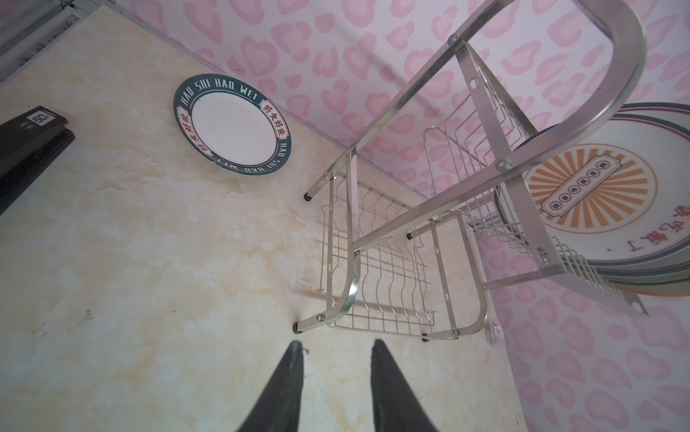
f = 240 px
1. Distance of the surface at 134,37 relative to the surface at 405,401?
0.586 m
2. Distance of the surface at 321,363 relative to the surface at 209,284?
0.201 m
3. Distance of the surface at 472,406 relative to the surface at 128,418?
0.625 m
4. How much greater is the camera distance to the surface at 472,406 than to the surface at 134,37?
0.133 m
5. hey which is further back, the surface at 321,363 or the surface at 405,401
the surface at 321,363
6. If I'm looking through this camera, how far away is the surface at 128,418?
0.237 m
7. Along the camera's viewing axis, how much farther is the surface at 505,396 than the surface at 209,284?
0.299 m
